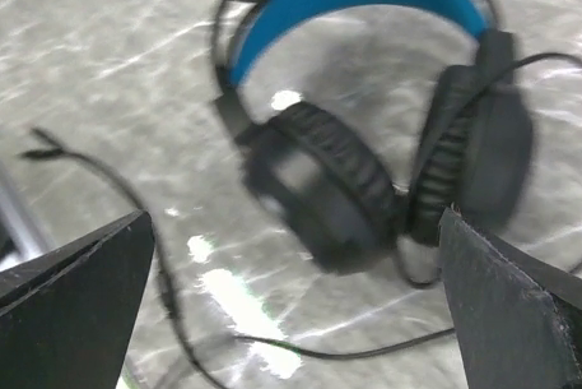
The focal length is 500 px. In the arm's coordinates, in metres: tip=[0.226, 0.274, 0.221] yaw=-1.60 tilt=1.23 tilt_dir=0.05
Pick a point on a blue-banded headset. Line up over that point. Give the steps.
Blue-banded headset: pixel (313, 172)
Where the gripper would land: (356, 276)
Error right in the image ≈ -0.013 m
Error up in the image ≈ 0.045 m
Image right, in the arm's axes = (cos(yaw), sin(yaw)) = (cos(-1.60), sin(-1.60)) = (-0.029, -1.000)
Image up, in the arm's axes = (-sin(yaw), cos(yaw)) = (1.000, -0.029)
Move = error right × image right + error up × image up = -0.013 × (-0.029, -1.000) + 0.045 × (1.000, -0.029) = (0.045, 0.012) m
New position = tip + move = (0.226, 0.274) + (0.045, 0.012) = (0.271, 0.286) m
Length of the move = √(0.045² + 0.012²) = 0.047 m
Lined up already (within 0.02 m)? 0.047 ≥ 0.02, so no
